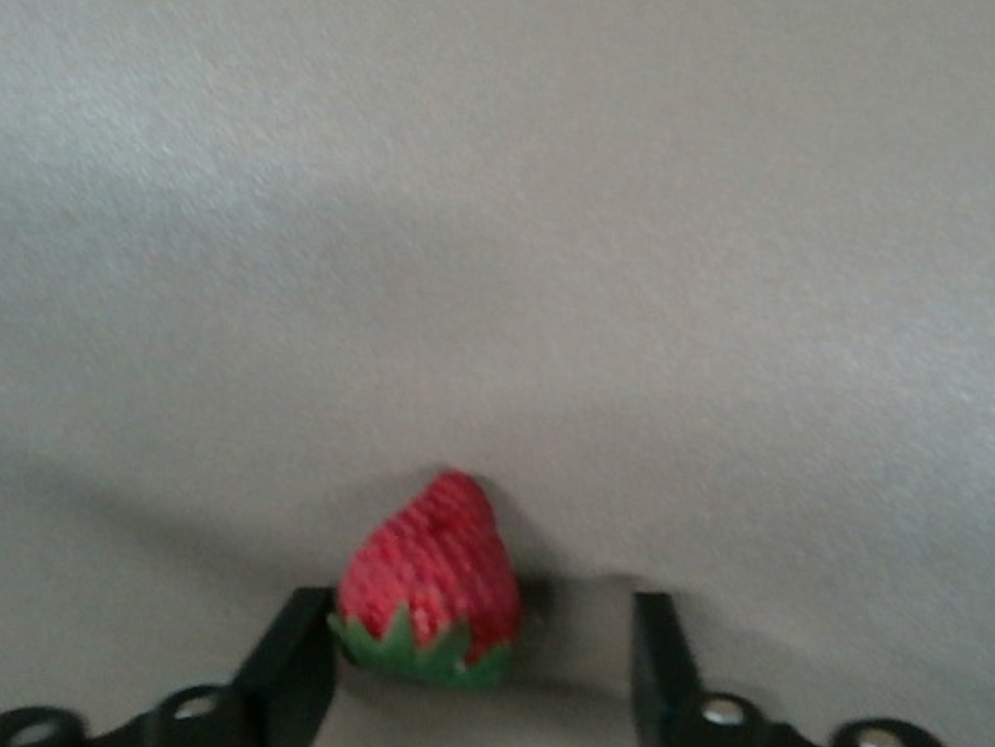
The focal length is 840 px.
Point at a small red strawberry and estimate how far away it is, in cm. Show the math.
Position in the image: (431, 575)
Edge pixels: (415, 678), (457, 469)
Size in the image = sqrt((457 - 415)**2 + (678 - 469)**2) = 213 px
Real size ~ 3.6 cm
Distance from the camera = focal length * real size / size in the image = 840 * 3.6 / 213 = 14.2 cm
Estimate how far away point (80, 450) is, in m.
0.159
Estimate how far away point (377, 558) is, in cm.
13.5
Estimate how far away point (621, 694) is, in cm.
15.5
